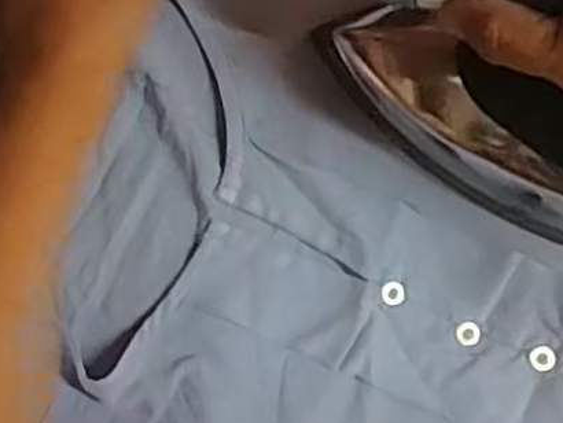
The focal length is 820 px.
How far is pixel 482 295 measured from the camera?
38.1 centimetres

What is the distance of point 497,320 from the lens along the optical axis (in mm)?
381

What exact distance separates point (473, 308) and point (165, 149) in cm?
15.5

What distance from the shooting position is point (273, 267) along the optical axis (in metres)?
0.38

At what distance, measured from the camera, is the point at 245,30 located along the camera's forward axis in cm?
39.4

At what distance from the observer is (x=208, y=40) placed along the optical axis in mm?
388

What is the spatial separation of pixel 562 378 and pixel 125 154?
21.7 cm

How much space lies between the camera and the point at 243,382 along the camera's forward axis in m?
0.37

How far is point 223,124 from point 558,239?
15.7 centimetres

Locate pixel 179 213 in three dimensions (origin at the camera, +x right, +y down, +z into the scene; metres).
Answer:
(-0.048, 0.001, 0.382)

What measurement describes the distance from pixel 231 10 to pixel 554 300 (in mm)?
196

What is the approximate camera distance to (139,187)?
1.249 ft

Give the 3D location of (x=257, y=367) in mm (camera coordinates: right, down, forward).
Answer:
(-11, 70, 372)

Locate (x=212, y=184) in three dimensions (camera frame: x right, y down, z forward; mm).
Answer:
(-33, -12, 380)

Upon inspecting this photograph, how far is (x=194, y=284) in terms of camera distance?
0.38m

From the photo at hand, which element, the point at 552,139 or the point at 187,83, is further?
the point at 187,83

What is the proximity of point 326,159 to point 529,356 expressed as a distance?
123mm

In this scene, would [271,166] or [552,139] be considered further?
[271,166]

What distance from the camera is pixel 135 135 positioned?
38.1 centimetres

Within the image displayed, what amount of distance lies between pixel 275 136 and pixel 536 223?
0.12 m
